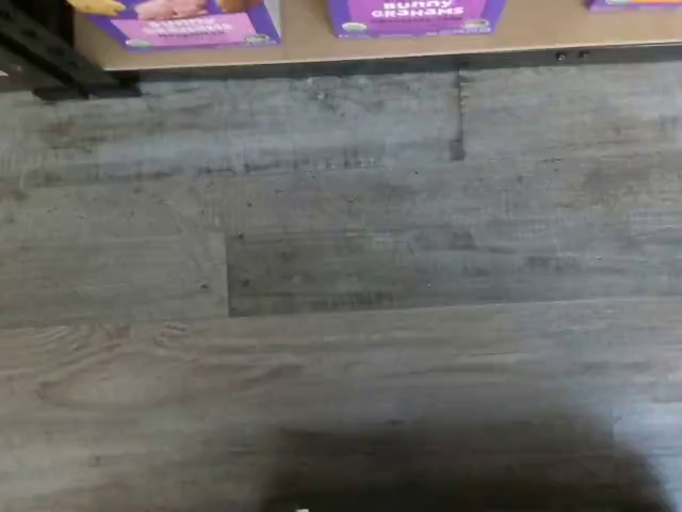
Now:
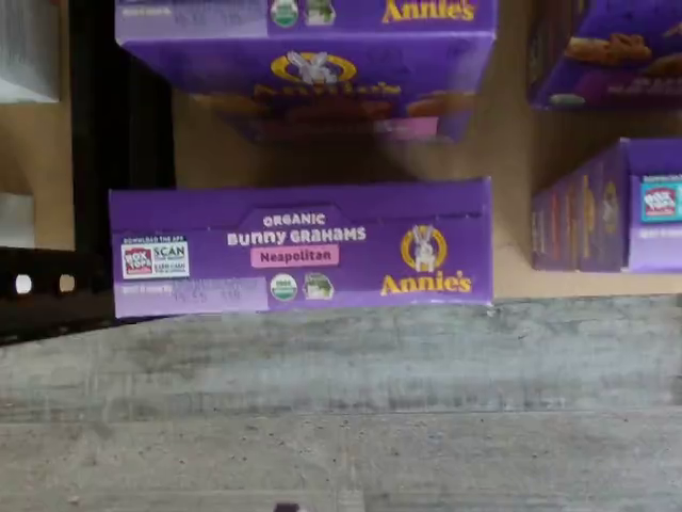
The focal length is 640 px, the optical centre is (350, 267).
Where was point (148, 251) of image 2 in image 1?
out of view
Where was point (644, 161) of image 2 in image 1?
out of view
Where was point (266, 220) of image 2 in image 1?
out of view
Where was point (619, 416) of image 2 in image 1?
[412, 170]
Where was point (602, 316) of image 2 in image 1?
[401, 97]
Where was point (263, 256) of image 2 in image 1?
out of view
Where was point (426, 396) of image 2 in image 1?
[273, 161]
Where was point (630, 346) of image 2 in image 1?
[420, 118]
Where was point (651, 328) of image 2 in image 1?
[435, 104]
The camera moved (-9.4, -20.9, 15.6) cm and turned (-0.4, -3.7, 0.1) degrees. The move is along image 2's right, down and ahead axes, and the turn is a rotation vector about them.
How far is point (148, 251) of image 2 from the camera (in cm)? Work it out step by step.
Same point in image 1: out of view, so can't triangulate
Estimated depth ≈ 23.2 cm
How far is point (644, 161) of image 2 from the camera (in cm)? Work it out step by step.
Same point in image 1: out of view, so can't triangulate
Estimated depth ≈ 21.4 cm
